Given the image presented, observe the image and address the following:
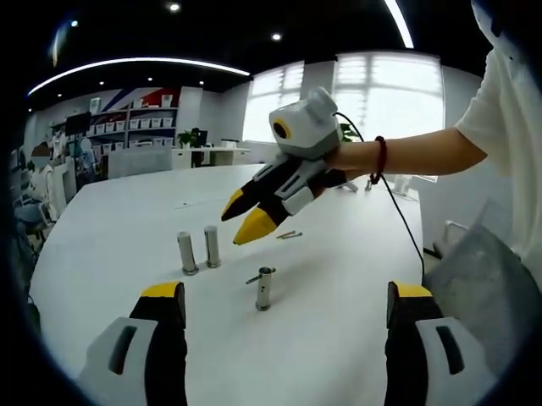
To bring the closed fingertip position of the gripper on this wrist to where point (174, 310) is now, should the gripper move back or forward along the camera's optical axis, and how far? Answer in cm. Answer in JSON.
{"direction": "back", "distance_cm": 5.1}

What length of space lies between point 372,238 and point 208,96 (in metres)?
5.937

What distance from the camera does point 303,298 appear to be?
222mm

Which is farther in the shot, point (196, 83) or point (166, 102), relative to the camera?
point (196, 83)

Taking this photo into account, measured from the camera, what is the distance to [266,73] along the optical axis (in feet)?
11.013

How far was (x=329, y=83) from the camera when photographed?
7.591 ft

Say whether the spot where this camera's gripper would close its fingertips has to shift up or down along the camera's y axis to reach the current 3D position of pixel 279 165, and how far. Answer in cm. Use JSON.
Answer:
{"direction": "up", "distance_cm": 11.2}

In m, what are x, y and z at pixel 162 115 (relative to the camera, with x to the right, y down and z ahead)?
(-3.358, -2.529, 3.668)

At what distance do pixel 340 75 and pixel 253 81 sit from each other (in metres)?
2.484

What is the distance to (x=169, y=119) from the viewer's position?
3.865 metres

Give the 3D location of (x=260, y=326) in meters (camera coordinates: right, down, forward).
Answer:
(-0.026, 0.138, 0.170)

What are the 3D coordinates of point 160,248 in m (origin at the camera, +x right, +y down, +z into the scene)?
(-0.224, 0.077, 0.266)

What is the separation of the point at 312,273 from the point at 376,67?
9.599 ft

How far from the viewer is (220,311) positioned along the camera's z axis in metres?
0.180

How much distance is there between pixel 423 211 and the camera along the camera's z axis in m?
1.744

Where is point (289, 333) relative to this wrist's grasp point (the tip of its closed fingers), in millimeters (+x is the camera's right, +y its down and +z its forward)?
(3, 85, 50)

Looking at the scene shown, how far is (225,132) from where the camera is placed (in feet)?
15.319

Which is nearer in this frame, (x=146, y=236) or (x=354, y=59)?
(x=146, y=236)

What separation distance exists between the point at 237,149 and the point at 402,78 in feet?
10.053

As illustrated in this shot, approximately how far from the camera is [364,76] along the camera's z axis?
1.935 metres

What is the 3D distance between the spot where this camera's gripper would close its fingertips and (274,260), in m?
0.185

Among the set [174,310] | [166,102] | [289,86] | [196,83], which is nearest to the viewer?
[174,310]

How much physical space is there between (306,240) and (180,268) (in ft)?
0.834

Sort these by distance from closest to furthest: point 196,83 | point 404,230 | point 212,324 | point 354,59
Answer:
point 212,324 → point 404,230 → point 354,59 → point 196,83

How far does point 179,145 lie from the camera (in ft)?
9.797

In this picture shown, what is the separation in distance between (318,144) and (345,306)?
213 mm
